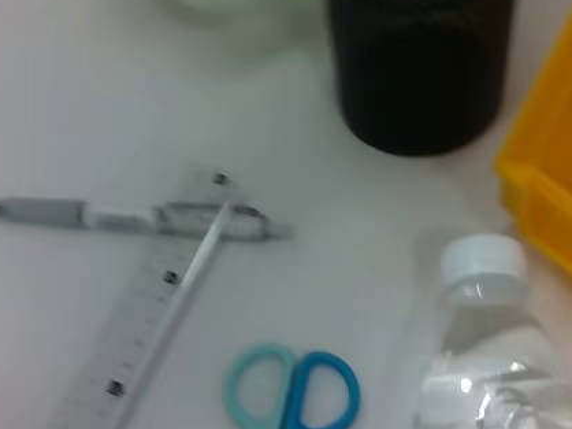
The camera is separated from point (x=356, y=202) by 37 centimetres.
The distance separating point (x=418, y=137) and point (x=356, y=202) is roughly 4 centimetres.
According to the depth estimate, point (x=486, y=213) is 36 centimetres from the camera.
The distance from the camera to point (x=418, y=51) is 32 centimetres.
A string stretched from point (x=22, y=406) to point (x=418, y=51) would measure 21 centimetres.
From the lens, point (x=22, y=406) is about 35 centimetres away.
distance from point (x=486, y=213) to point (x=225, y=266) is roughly 12 centimetres
